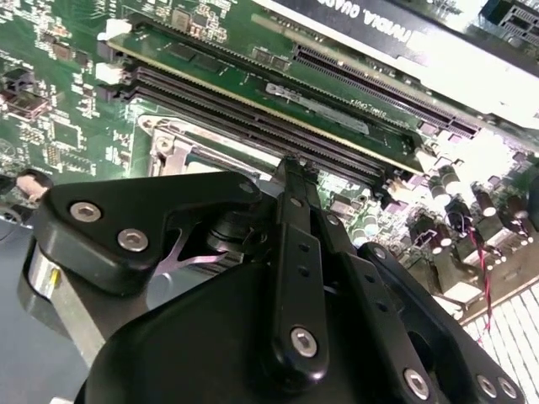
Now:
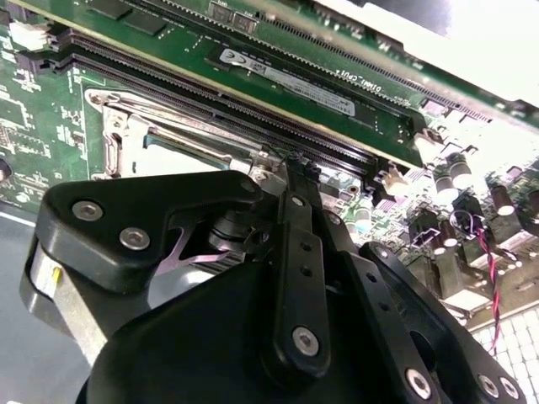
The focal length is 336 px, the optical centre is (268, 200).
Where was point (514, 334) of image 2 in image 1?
[504, 318]
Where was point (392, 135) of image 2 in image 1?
[397, 148]
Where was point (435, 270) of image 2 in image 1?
[434, 269]
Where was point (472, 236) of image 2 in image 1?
[464, 234]
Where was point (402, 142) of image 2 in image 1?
[406, 154]
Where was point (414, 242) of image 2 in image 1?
[415, 243]
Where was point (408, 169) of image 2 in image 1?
[411, 175]
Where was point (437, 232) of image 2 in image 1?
[434, 233]
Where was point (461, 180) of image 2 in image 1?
[452, 186]
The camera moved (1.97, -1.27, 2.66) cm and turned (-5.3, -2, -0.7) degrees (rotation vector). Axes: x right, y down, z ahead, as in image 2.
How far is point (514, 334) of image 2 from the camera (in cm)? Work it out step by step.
In image 1: (504, 318)
Lens distortion: small
Corrected for the turn = (504, 318) rotated by (5.3, 2, 0.7) degrees = (514, 289)
Shift in y = 289 - 334 = -45 px
Pixels from centre = 289 - 200 = 89 px
Depth = (focal length * move down - pixels from centre * move ahead) / shift = (336 * (-1.27) - 89 * 2.66) / (-45) = (-426.72 - 236.74) / (-45) = -663.46 / (-45) = 14.7 cm
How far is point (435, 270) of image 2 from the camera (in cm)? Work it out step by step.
In image 1: (434, 269)
Lens distortion: small
Corrected for the turn = (434, 269) rotated by (5.3, 2, 0.7) degrees = (446, 240)
Shift in y = 240 - 270 = -30 px
Pixels from centre = 240 - 200 = 40 px
Depth = (focal length * move down - pixels from centre * move ahead) / shift = (336 * (-1.27) - 40 * 2.66) / (-30) = (-426.72 - 106.4) / (-30) = -533.12 / (-30) = 17.8 cm
